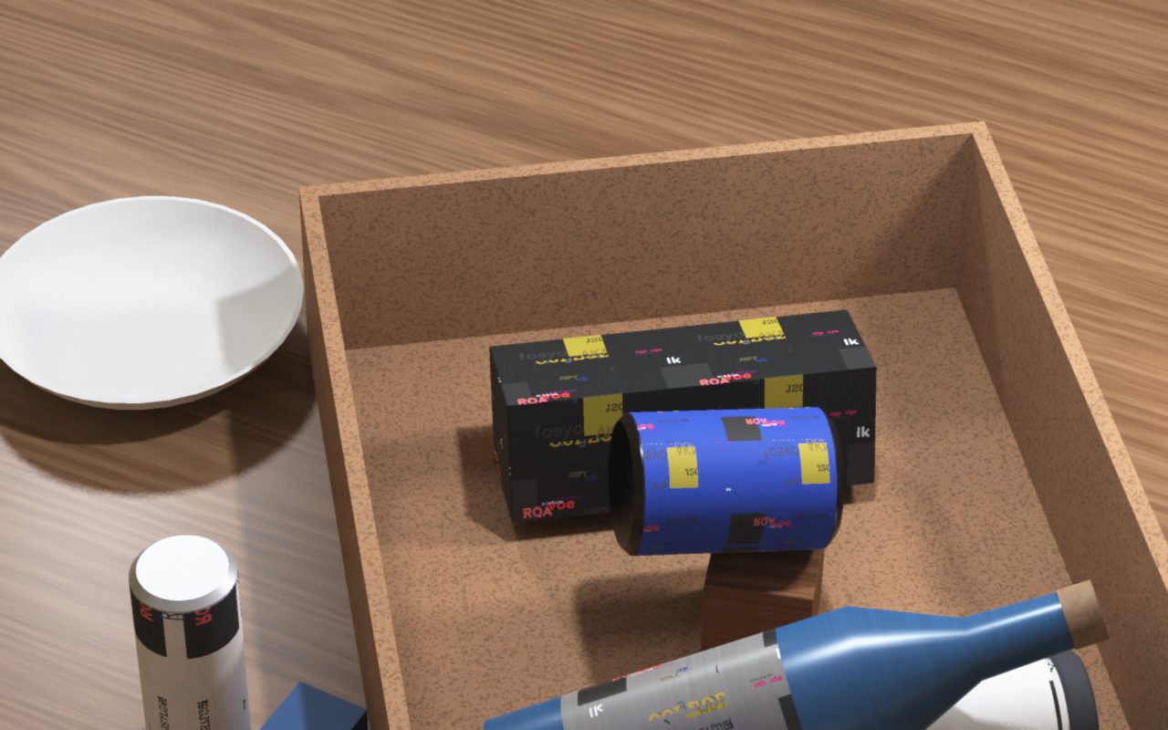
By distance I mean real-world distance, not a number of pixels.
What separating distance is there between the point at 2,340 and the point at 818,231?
18.89 inches

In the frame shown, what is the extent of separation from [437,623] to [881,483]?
270 millimetres

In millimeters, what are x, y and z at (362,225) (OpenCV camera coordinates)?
(-126, -79, 1857)

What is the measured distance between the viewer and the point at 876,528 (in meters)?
1.808

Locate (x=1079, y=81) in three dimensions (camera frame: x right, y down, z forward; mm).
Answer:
(324, -185, 2128)

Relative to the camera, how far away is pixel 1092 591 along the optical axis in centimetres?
155.4

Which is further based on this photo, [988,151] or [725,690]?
[988,151]

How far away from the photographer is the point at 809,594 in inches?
66.48

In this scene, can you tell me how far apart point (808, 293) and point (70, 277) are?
0.441m

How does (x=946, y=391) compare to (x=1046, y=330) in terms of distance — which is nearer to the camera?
(x=1046, y=330)

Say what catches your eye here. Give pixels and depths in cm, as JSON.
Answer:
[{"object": "bowl", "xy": [145, 301], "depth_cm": 194.6}, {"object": "box", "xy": [666, 371], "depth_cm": 177.9}]

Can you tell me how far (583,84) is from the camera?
6.957ft

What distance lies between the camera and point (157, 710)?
5.352 ft

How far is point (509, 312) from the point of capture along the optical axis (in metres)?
1.918

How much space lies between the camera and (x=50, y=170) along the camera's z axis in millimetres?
2047

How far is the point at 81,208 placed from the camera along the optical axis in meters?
1.960

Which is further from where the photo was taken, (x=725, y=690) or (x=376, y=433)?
(x=376, y=433)

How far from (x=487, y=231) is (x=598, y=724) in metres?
0.406
